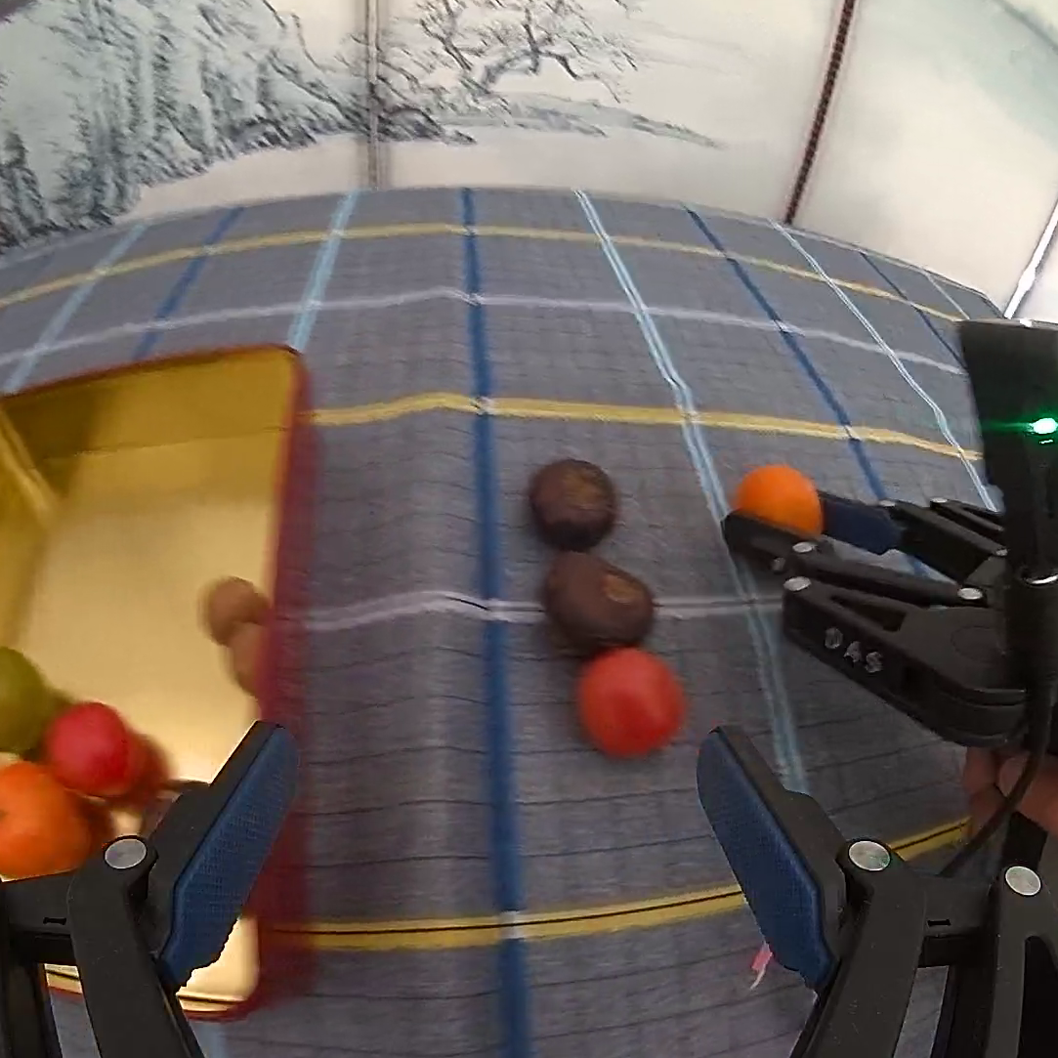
Query: If the green fruit at [6, 700] were picked up and set down at the red tomato at [630, 697], which way would it have moved across the image: left or right?
Result: Right
Query: In camera terms, the target is the orange at [777, 493]: what left/right, up/down and forward/back move should the red tomato at [630, 697] make to get there? Report lengths in centimeters.
Result: Right by 7cm, then up by 7cm, then forward by 5cm
Query: Does the small red fruit at [93, 753] have to move left or right to be centred horizontally in the picture?
Result: Right
Query: To get to the small red fruit at [93, 753], does the orange at [777, 493] need to travel up or down in the frame?
Result: Down
